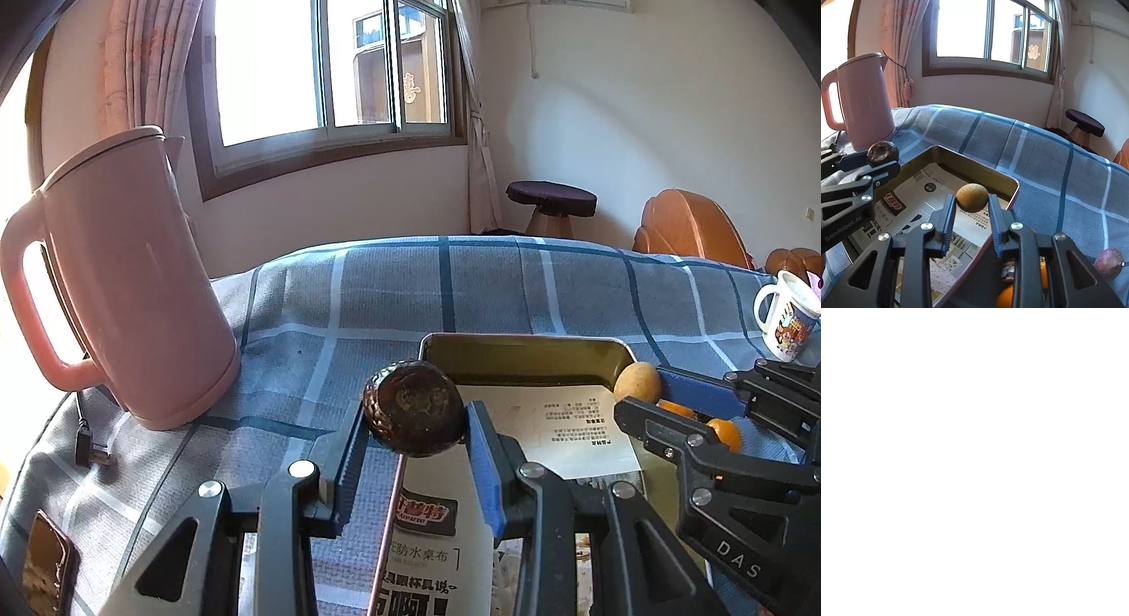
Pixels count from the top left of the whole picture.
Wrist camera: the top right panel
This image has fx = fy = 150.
Which is closest to the camera between point (1010, 160) and the tan round fruit near (972, 198)?
Answer: Should be the tan round fruit near (972, 198).
Depth estimate for point (1093, 150), please. No need to be exact.
Answer: 173 cm or so.
At what distance from the camera does point (936, 64) appear? No need to be exact.
Answer: About 95 cm.
For my depth test, please say which of point (1061, 157) and point (1061, 58) is the farther object.
Answer: Point (1061, 58) sits farther back.
Determine whether point (1046, 241) or point (940, 172) is closer to the camera.
Answer: That would be point (1046, 241).
Say how far point (1061, 157) is from the tan round fruit near (972, 198). No need to be exact.
Answer: They're about 21 cm apart.
Work out how far point (1010, 160) is from point (1093, 150). No need to be exact.
Answer: Close to 235 cm.
How far apart, point to point, are point (1061, 58) and point (1046, 241)? No need to be exact.
Answer: Somewhere around 239 cm.
